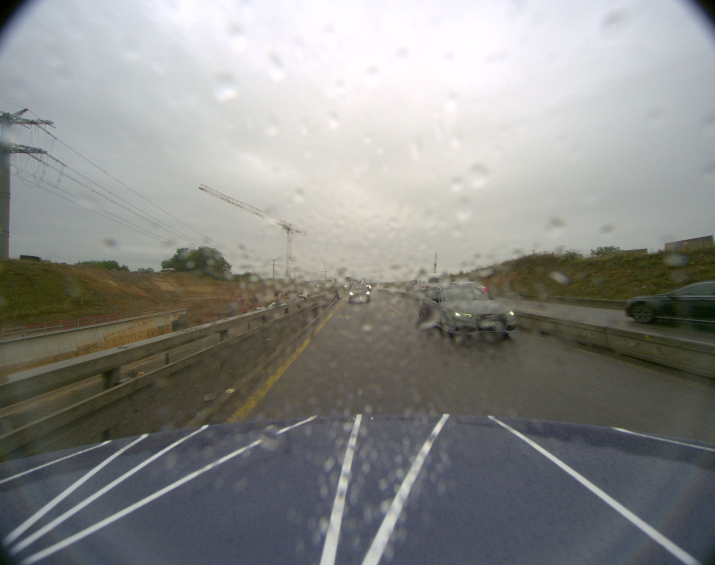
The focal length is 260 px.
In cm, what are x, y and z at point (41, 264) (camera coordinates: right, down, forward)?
(-5317, -309, 4397)

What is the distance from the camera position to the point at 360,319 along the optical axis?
1174 centimetres

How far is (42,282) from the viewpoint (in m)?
39.8

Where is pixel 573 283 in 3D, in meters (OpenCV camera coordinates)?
(18.62, 0.07, 21.83)

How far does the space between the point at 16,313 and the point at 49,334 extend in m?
6.02

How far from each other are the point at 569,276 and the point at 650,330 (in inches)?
737

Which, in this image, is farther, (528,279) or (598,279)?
(528,279)

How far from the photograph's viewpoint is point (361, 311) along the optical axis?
15211 mm

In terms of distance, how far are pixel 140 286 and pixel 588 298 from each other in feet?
318

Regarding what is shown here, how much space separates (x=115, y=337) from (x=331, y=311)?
43577 mm

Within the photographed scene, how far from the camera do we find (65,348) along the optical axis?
33.1 m

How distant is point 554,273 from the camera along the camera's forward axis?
25040mm

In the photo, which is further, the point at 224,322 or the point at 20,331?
the point at 224,322

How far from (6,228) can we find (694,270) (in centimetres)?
14501

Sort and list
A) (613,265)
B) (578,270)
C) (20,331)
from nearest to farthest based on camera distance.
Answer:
(613,265) → (578,270) → (20,331)

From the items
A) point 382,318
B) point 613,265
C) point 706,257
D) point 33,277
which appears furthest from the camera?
point 33,277

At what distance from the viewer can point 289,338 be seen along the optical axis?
763cm

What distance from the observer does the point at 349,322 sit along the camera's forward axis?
11.2 m

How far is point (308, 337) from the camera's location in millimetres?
8092

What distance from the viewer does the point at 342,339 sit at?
785 centimetres

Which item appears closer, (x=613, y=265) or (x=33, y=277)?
(x=613, y=265)

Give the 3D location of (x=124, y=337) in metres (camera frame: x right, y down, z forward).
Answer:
(-37.11, 8.83, 41.36)

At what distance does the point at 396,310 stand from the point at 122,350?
156ft
